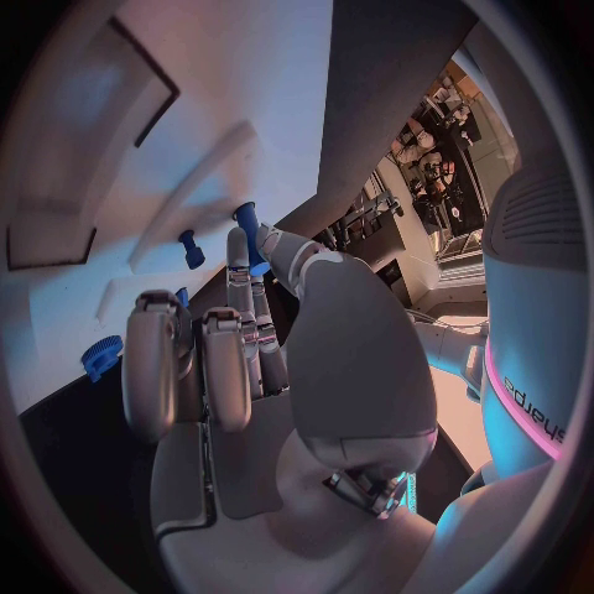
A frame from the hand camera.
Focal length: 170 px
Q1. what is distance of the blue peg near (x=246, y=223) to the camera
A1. Maybe 0.124 m.

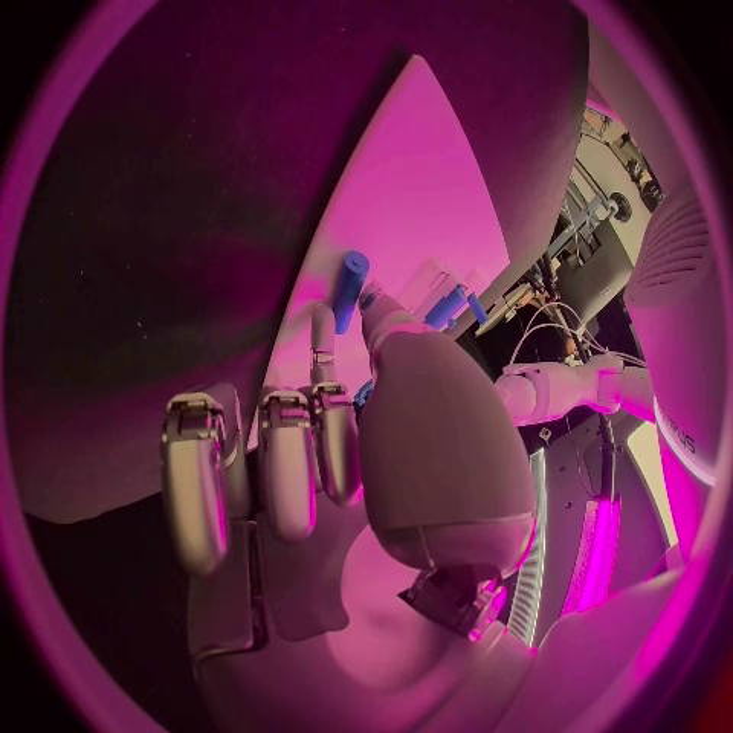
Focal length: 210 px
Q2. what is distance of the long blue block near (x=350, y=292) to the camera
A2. Maybe 0.120 m.

